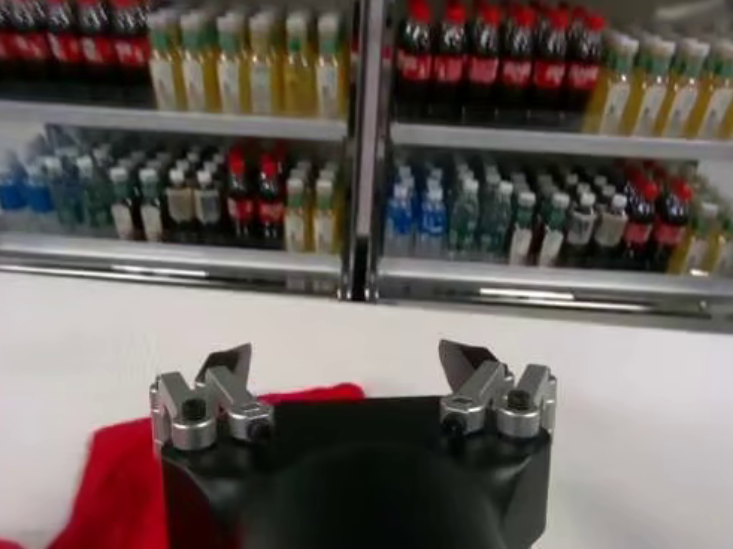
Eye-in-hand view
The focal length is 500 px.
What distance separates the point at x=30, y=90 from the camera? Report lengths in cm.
109.1 centimeters

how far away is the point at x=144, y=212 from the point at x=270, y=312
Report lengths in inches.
38.9 inches

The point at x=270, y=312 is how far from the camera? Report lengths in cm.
36.1 centimeters

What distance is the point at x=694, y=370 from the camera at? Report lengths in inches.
13.2 inches

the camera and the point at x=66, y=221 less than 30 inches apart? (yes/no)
no

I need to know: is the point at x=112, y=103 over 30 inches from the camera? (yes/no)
yes

